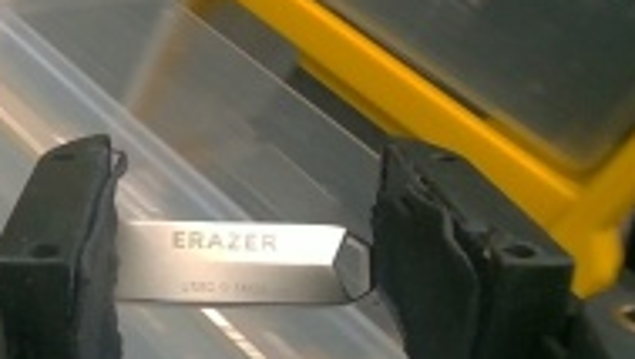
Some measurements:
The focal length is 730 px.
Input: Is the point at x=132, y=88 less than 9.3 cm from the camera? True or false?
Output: false
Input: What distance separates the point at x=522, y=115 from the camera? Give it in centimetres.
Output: 18.9 cm
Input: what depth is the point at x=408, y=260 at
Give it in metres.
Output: 0.096 m
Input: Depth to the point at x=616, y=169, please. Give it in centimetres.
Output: 17.6 cm
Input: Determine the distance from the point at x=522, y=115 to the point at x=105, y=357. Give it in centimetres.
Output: 13.5 cm
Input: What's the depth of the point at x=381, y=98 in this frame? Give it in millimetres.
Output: 196 mm
